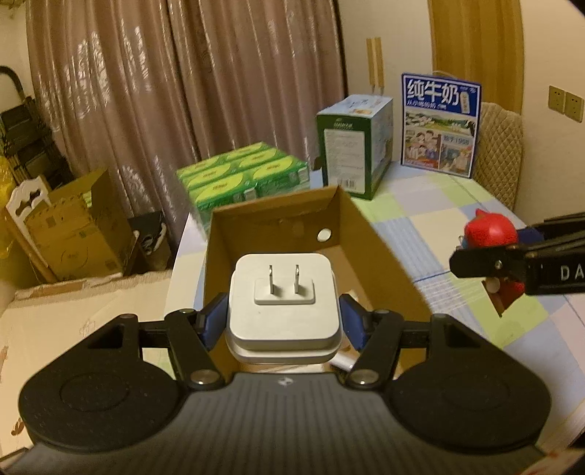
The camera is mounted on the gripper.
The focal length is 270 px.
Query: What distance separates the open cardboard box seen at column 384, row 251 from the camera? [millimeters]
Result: It's about 316 millimeters away.
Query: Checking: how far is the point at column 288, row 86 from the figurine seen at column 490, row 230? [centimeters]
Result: 145.3 centimeters or so.
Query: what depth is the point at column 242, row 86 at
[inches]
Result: Depth: 53.7 inches.
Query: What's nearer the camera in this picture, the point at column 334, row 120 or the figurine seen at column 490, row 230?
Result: The figurine seen at column 490, row 230 is the nearer one.
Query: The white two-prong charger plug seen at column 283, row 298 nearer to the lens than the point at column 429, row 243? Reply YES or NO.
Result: YES
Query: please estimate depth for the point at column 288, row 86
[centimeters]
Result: Maybe 134.9 centimeters.
